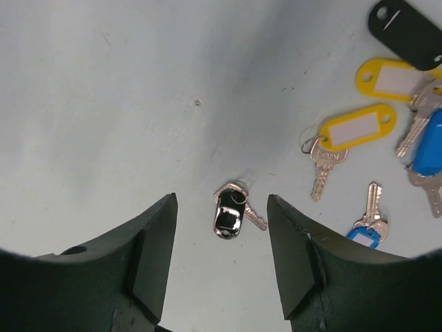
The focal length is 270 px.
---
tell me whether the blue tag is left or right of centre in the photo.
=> Right
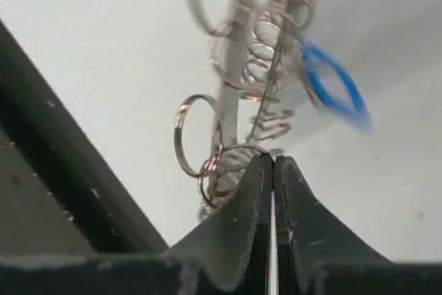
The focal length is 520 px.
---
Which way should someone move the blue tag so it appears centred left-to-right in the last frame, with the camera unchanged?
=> Left
